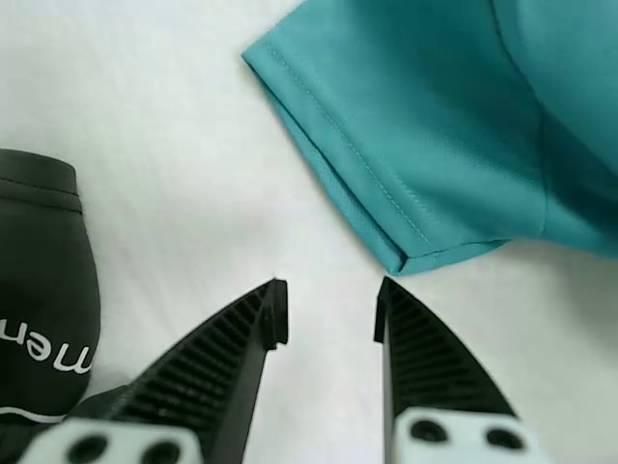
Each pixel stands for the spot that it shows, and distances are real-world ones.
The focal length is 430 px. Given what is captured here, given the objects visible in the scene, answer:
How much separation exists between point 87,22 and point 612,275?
0.234m

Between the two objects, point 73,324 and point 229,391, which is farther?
point 73,324

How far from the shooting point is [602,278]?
170 mm

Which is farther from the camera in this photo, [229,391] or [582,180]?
[582,180]

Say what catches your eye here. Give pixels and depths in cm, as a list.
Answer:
- sleeve (406,214): 17.3 cm

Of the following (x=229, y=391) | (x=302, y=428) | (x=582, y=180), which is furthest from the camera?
(x=302, y=428)

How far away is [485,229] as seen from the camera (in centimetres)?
17.0

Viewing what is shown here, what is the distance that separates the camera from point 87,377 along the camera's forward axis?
0.650ft

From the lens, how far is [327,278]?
7.21 inches

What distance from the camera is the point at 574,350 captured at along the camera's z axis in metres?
0.175

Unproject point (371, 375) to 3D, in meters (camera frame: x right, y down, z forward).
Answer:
(0.027, 0.061, 0.187)

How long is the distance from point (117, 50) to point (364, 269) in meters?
0.136

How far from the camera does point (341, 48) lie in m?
0.170

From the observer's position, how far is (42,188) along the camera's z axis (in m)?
0.163

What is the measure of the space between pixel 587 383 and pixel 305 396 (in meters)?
0.116

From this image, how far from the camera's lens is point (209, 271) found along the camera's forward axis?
7.43 inches

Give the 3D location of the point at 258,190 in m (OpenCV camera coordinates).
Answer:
(-0.021, -0.017, 0.181)

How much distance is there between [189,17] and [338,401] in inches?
6.74
